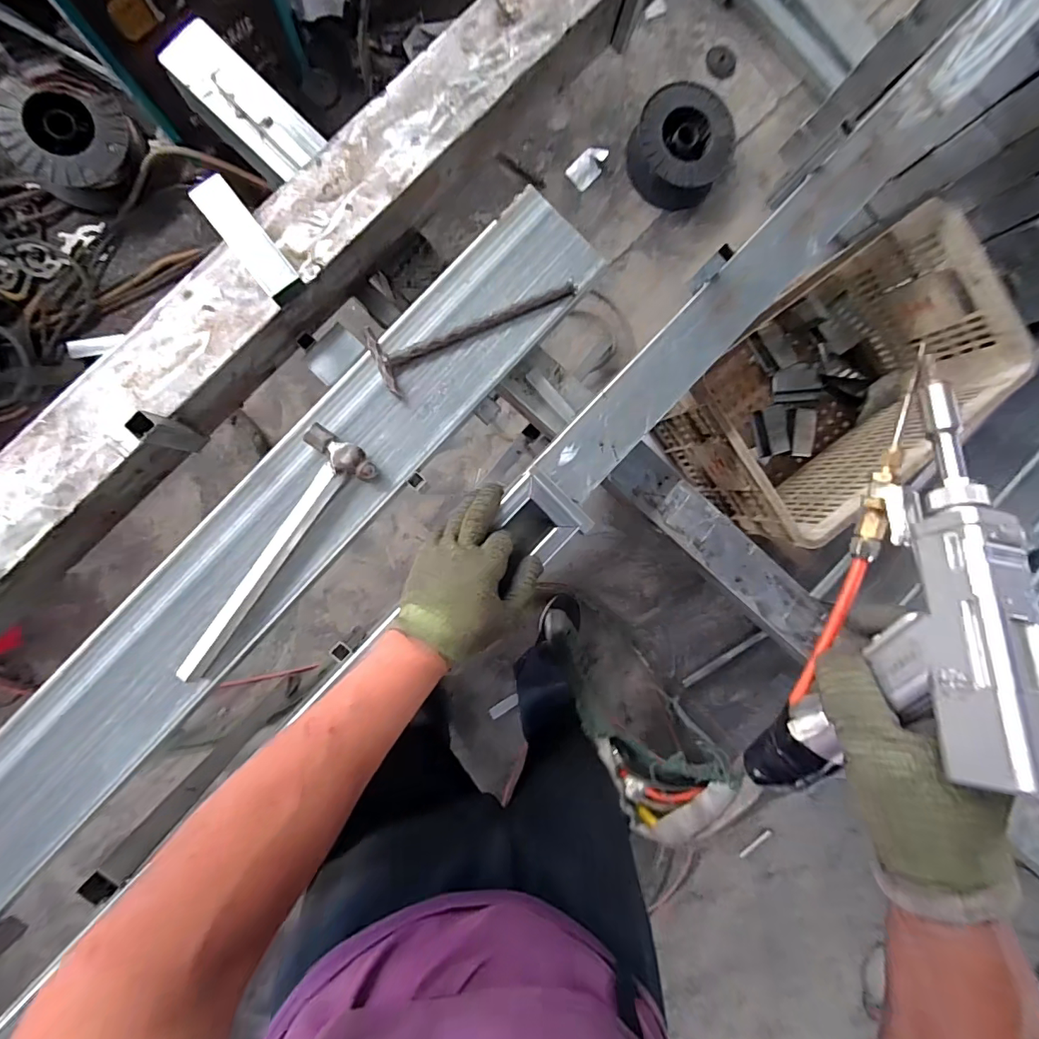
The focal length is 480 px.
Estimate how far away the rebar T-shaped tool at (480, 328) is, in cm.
62.3
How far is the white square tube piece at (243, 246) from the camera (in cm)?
53.7
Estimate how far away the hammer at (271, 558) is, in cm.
58.5
